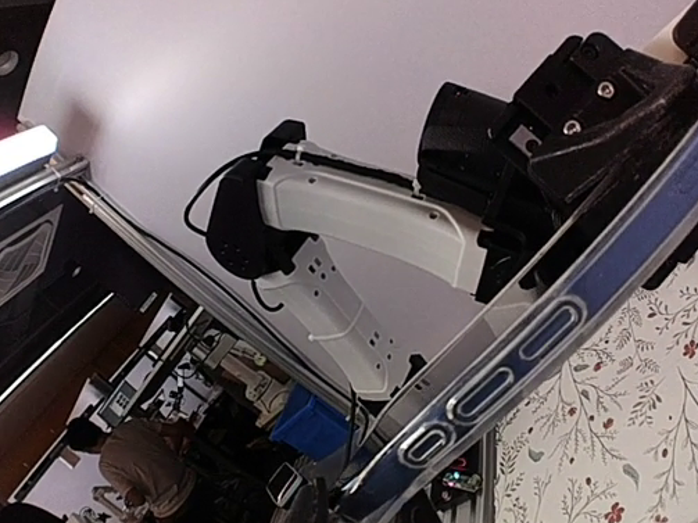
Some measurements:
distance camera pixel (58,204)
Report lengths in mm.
About 3509 millimeters from the camera.
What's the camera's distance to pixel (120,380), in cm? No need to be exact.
Roughly 351 centimeters from the viewpoint.
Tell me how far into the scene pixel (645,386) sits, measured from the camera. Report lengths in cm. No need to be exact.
Estimated at 37 centimeters.
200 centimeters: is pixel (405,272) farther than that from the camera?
No
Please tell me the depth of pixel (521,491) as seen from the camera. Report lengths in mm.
I'd estimate 415 millimeters.
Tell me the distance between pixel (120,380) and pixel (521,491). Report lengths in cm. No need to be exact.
Straight line: 380 centimeters.
